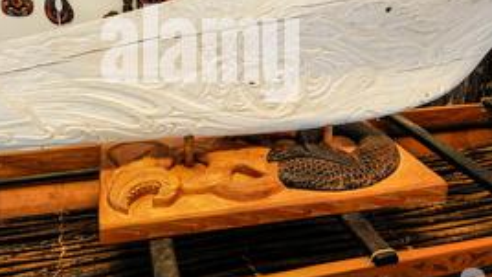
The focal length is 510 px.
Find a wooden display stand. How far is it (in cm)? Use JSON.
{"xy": [232, 191], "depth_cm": 113.0}
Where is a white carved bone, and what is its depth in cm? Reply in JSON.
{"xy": [344, 61], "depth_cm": 122.3}
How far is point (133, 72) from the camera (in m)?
1.165
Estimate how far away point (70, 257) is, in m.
1.231
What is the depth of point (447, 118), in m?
1.768
